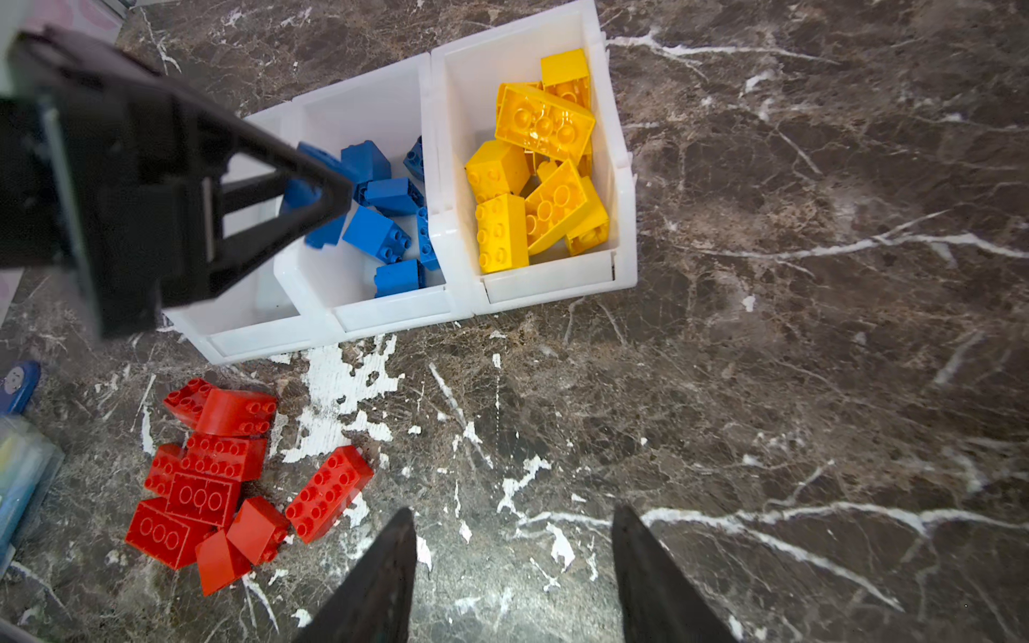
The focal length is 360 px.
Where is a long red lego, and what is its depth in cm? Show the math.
Position in the image: (344, 474)
Edge pixels: (311, 479), (345, 507)
Apparent size = √((345 - 311)² + (507 - 479)²) = 44 px
Actual size ≈ 3.3 cm
Distance = focal length · actual size / apparent size = 360 · 3.3 / 44 = 27.0 cm
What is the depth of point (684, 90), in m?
0.304
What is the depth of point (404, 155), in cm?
34.9
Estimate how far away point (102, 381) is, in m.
0.383
